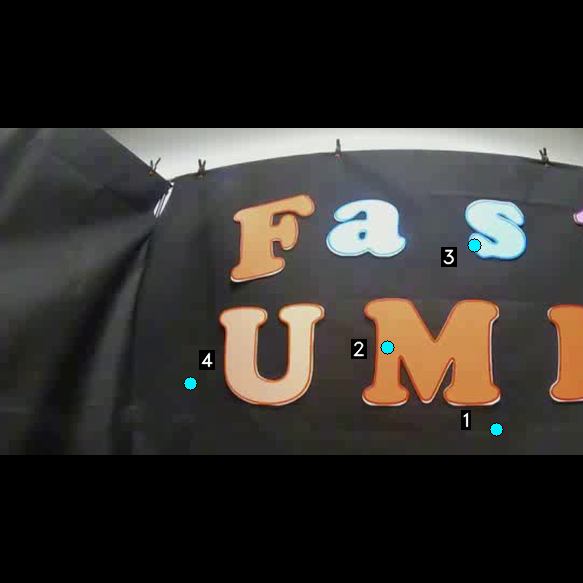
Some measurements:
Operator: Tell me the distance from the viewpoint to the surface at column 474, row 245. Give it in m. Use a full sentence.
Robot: Along the camera's viewing axis, the surface at column 474, row 245 is 0.926 meters out.
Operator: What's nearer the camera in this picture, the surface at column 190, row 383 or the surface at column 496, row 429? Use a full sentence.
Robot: Weighing the surface at column 190, row 383 against the surface at column 496, row 429 for camera distance, the nearer is the surface at column 496, row 429.
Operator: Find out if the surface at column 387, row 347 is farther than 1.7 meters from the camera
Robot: Nope
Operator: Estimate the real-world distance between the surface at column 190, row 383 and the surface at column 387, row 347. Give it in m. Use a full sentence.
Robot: Measured point to point, the surface at column 190, row 383 and the surface at column 387, row 347 are 0.556 meters apart.
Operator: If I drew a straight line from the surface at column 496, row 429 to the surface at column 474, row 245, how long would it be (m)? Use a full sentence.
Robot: From the surface at column 496, row 429 to the surface at column 474, row 245 it is 0.598 meters.
